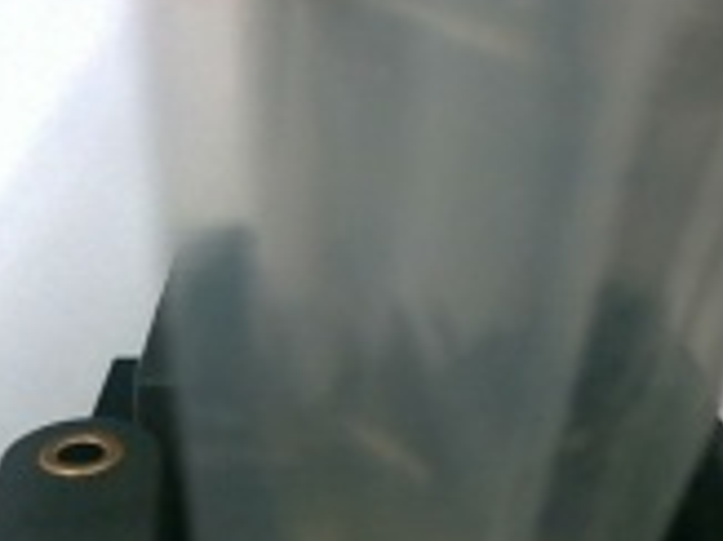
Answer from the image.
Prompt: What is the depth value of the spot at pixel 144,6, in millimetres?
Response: 365 millimetres

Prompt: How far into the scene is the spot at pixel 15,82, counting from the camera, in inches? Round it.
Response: 13 inches

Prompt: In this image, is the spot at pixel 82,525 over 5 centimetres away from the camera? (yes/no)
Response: Yes

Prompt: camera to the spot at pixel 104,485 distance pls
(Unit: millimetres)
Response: 75 millimetres

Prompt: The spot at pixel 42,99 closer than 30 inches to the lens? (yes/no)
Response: Yes

